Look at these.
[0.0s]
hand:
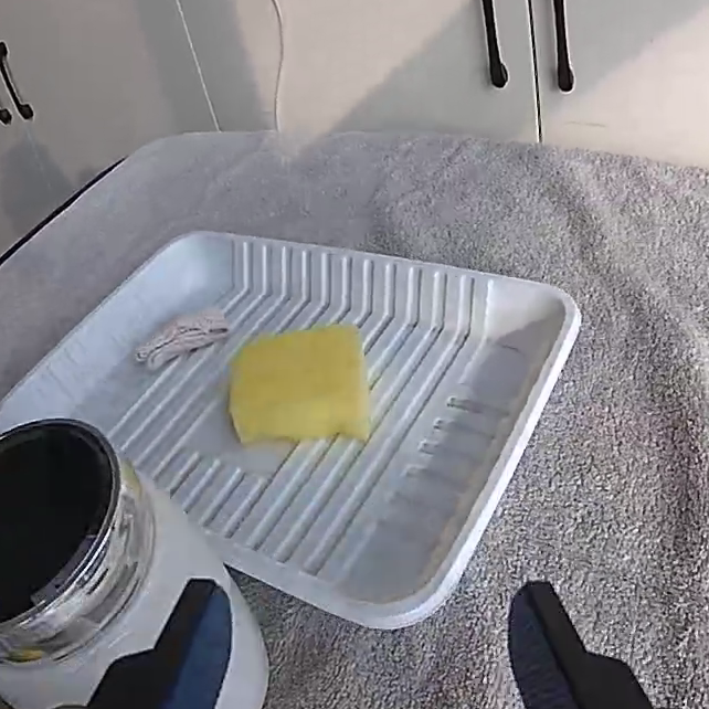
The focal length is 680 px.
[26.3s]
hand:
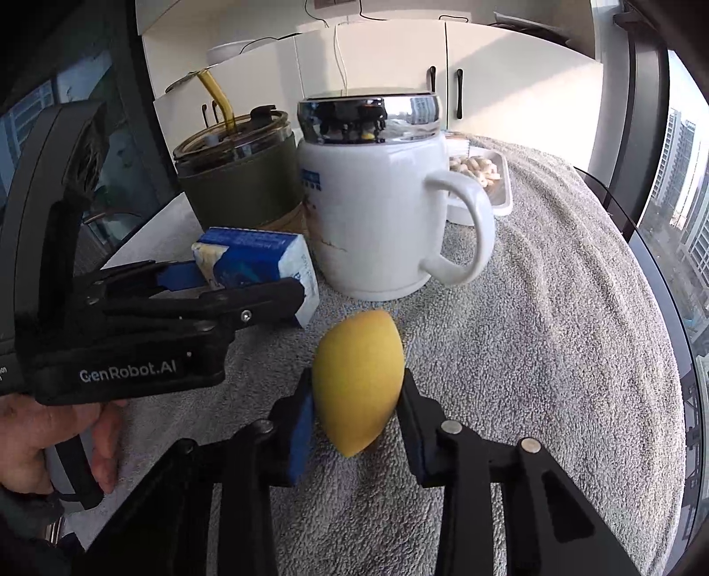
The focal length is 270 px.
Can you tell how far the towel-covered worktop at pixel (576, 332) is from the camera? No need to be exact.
I'd estimate 138 millimeters.
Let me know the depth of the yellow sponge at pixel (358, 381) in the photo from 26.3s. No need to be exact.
Estimated at 93 millimeters.
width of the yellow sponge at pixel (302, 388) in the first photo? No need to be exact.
I'd say 71 millimeters.
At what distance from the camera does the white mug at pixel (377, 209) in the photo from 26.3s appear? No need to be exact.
Approximately 122 millimeters.
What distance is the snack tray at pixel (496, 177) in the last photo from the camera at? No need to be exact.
224 millimeters or so.
